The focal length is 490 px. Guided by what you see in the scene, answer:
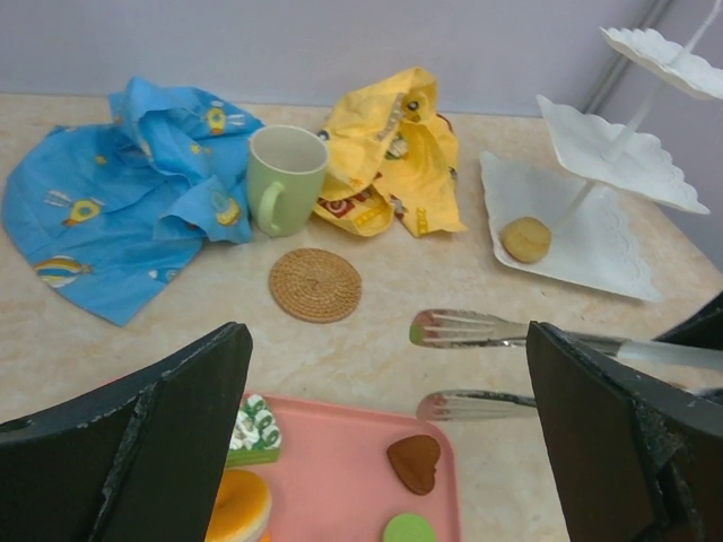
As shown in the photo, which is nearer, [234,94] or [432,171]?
[432,171]

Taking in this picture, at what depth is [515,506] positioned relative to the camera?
0.420 metres

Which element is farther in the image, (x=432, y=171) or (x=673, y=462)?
(x=432, y=171)

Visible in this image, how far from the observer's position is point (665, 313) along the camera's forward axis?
2.121 feet

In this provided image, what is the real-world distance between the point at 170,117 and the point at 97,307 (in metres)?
0.211

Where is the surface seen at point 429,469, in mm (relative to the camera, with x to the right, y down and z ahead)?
(58, 168, 411)

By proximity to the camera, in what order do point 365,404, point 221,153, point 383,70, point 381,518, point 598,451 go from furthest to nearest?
point 383,70
point 221,153
point 365,404
point 381,518
point 598,451

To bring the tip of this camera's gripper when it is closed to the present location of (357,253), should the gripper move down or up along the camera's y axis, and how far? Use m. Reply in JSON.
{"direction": "up", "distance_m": 0.040}

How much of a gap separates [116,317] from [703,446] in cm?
46.1

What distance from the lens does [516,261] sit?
62.8cm

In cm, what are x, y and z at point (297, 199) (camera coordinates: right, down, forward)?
(-6.6, -7.5, 51.3)

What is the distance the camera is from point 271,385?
44.0 centimetres

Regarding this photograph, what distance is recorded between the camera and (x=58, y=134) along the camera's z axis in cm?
50.2

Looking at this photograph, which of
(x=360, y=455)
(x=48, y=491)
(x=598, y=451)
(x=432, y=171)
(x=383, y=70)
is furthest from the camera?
(x=383, y=70)

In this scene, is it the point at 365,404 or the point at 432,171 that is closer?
the point at 365,404

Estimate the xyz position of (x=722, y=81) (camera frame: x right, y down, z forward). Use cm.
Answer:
(39.3, -20.6, 50.6)

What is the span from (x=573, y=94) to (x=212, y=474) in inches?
41.38

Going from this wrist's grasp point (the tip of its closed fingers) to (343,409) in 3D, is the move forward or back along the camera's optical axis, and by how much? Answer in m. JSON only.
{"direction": "forward", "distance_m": 0.280}

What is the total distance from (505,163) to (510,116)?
0.208 meters

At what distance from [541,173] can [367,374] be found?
493 mm

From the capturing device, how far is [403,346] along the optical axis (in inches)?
19.85

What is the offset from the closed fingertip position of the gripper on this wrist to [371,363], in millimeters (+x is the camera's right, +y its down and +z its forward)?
(2, 71, 331)

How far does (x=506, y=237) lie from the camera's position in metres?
0.626

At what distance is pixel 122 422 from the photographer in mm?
82

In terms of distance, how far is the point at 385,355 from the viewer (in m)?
0.491

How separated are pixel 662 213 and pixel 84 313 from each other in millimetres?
874

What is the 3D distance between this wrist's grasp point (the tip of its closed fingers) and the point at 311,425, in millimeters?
299
